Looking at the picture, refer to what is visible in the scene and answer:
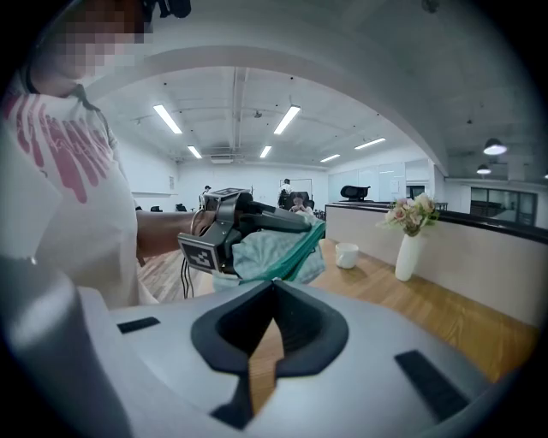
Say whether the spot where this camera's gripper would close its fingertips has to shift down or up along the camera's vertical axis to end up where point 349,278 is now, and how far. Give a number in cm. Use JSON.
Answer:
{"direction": "down", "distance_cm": 18.5}

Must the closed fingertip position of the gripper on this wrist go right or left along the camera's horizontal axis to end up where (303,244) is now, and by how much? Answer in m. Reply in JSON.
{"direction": "right", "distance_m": 0.047}

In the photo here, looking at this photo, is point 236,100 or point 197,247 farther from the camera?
point 236,100

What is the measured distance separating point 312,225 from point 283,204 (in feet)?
7.085

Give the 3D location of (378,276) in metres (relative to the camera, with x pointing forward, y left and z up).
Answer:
(0.391, -0.406, -0.237)

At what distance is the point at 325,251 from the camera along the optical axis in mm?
680

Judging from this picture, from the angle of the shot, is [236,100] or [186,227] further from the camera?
[236,100]

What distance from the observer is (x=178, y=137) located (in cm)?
346.9

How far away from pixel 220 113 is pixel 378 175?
18.252 feet

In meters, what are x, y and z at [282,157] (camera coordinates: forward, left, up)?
(5.415, -0.394, 2.565)

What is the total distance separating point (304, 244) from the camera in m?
0.168

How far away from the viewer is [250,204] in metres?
0.215

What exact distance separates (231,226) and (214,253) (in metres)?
0.045

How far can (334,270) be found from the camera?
18.97 inches

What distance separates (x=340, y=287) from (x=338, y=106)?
13.010ft

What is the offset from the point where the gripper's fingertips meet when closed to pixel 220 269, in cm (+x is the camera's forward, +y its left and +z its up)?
(4.2, 5.9, -1.4)

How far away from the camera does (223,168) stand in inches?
211.37

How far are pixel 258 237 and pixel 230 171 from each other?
5.923m

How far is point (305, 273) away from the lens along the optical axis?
0.158m

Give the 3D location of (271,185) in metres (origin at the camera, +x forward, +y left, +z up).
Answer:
(5.608, 0.099, 1.351)

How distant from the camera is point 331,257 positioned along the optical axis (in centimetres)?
60.4

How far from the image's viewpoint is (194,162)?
5.174 m

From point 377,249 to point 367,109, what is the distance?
3.983 metres

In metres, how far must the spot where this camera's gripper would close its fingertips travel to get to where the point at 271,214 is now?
0.103

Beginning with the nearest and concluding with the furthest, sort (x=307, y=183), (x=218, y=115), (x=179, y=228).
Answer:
(x=179, y=228) → (x=218, y=115) → (x=307, y=183)

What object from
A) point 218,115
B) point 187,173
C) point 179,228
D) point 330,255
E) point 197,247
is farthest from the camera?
point 187,173

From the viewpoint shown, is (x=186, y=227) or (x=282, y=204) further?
(x=282, y=204)
